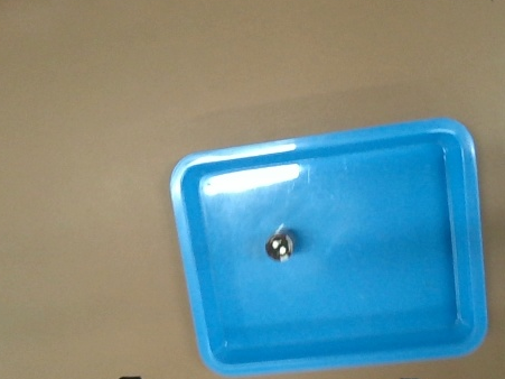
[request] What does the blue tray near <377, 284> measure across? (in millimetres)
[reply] Just about 334 millimetres.
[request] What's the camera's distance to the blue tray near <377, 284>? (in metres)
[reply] I'd say 0.511 metres.
